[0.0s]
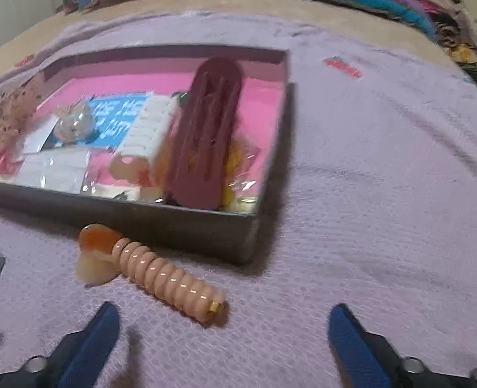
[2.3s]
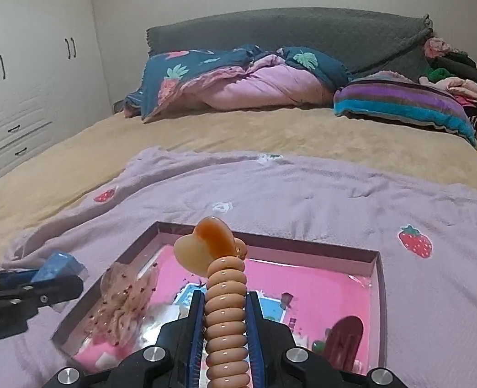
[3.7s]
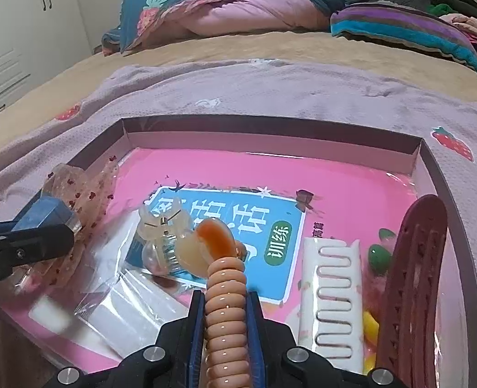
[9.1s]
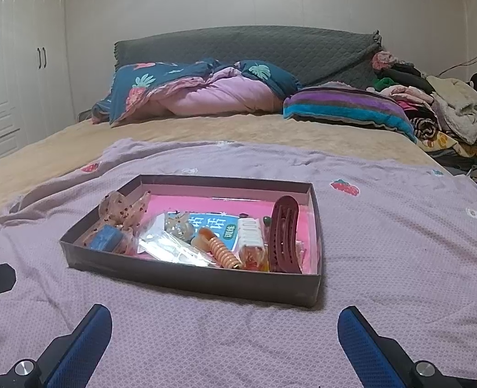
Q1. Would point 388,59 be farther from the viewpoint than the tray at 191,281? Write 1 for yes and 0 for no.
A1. 1

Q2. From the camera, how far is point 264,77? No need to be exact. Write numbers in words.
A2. One hundred thirty-two centimetres

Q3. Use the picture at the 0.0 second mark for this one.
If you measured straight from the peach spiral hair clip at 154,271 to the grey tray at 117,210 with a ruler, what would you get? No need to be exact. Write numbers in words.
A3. Three centimetres

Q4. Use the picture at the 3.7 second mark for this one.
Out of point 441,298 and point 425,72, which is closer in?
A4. Point 441,298

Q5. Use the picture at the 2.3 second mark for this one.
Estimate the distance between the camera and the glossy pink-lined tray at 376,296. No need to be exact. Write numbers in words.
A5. Twenty-six centimetres

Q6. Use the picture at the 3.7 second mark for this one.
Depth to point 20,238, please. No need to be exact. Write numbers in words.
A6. Eleven centimetres

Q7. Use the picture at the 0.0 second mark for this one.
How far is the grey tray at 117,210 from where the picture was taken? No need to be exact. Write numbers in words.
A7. Thirteen centimetres

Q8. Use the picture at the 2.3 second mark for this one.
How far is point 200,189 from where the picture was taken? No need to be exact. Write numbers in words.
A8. Fifty-three centimetres

